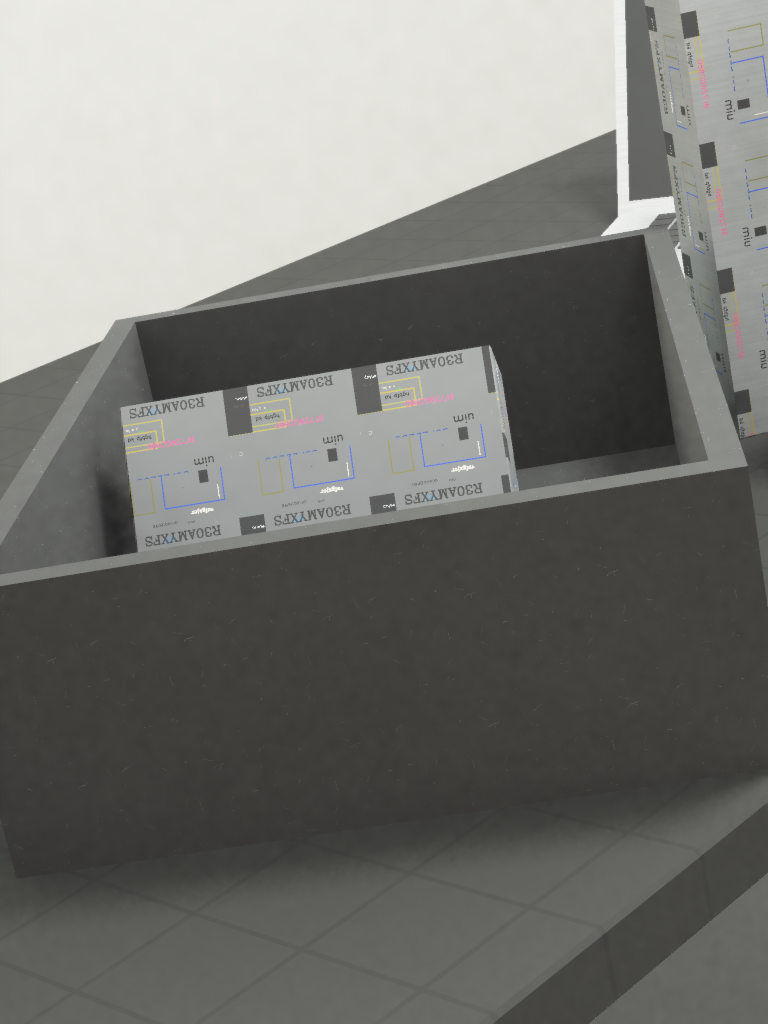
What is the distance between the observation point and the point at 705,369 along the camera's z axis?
2.957ft

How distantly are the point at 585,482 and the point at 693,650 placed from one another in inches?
2.93

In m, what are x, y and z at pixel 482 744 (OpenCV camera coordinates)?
(0.037, 0.087, 0.824)

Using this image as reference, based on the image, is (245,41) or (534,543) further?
(245,41)

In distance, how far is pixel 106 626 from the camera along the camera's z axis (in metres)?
0.81

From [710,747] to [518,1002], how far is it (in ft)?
0.51

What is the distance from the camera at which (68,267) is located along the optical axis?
143.71 inches

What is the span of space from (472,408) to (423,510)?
0.678 ft

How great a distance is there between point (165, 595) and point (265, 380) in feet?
1.27

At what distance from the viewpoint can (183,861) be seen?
840mm

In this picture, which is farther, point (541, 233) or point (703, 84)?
point (541, 233)

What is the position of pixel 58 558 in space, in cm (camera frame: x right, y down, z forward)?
(-14.0, 2.0, 94.2)

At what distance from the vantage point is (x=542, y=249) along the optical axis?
1158 mm

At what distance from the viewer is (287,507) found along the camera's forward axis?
1.01 metres

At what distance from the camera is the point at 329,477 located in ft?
3.30

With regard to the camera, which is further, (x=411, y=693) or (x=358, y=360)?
(x=358, y=360)

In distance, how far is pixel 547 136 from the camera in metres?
4.47
